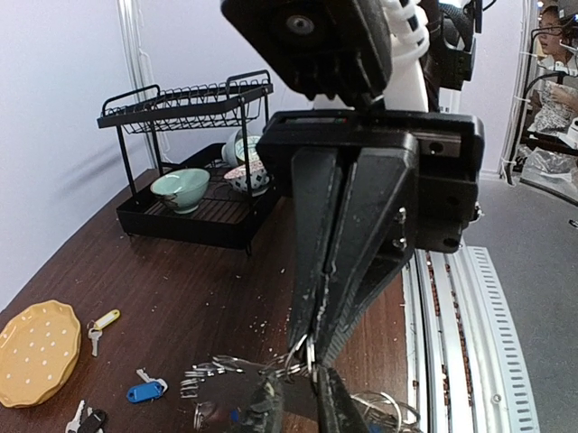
forward reach from the fingertips to the yellow plate at (x=49, y=363)	4.8 inches.
forward reach from the fingertips to the yellow tag at (x=109, y=317)	8.7 inches.
required lateral move for the yellow tag at (x=109, y=317)	Left.
pre-approach fingertip alignment for the yellow plate at (x=49, y=363)	14.0 inches left, 8.5 inches down.
